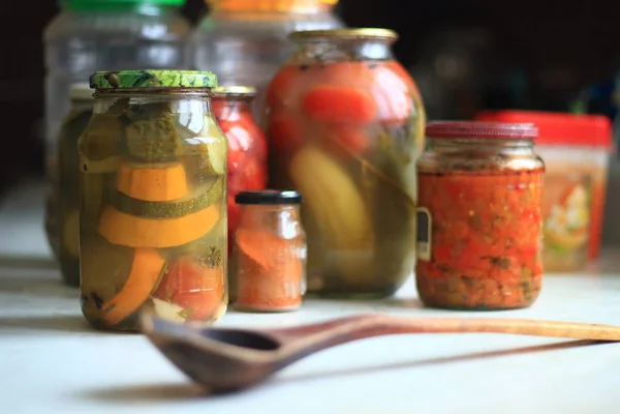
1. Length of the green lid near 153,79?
85 mm.
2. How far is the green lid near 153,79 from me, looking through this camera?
1003 mm.
